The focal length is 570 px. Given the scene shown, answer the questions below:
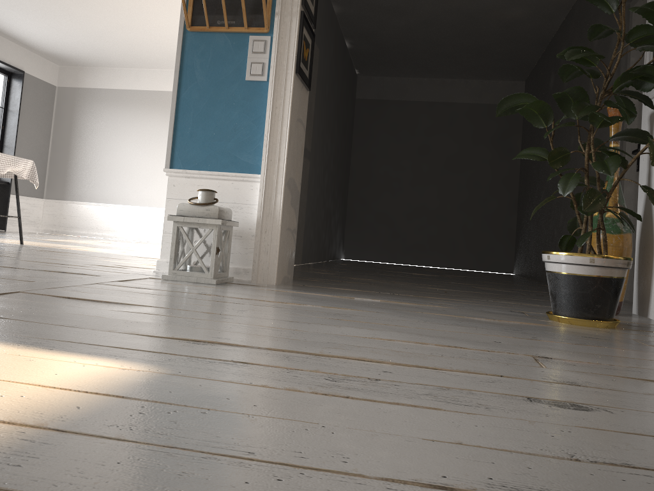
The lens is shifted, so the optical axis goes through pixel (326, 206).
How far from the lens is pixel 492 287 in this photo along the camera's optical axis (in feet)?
15.0

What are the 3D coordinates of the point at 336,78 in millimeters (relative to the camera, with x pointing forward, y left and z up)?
(7191, -118, 1634)

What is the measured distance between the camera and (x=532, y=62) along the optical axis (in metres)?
7.93

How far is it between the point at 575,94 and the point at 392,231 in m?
6.56

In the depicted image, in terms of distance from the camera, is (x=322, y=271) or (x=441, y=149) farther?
(x=441, y=149)

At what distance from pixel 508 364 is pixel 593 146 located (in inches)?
56.4

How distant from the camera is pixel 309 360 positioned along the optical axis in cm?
121

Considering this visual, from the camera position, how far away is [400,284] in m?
4.02

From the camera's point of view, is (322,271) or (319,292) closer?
(319,292)

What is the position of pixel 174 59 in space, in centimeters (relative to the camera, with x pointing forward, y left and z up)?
(916, 247, 239)

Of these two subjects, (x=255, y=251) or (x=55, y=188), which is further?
(x=55, y=188)

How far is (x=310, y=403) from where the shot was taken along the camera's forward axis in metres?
0.90

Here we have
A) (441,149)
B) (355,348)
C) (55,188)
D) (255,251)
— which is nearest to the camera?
(355,348)

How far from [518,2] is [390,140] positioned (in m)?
3.35

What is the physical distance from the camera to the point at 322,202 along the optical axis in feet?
22.5

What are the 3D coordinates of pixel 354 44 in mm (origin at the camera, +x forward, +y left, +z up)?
(7809, -375, 2242)

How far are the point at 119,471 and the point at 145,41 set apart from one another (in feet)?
28.4

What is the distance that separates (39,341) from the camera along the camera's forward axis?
1.18 meters

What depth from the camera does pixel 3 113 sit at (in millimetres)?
9154

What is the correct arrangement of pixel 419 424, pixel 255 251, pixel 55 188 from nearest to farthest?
pixel 419 424 → pixel 255 251 → pixel 55 188

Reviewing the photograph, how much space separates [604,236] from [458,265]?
6.48 meters

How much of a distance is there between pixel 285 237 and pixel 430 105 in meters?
6.38

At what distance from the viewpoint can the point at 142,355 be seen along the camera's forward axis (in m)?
1.14
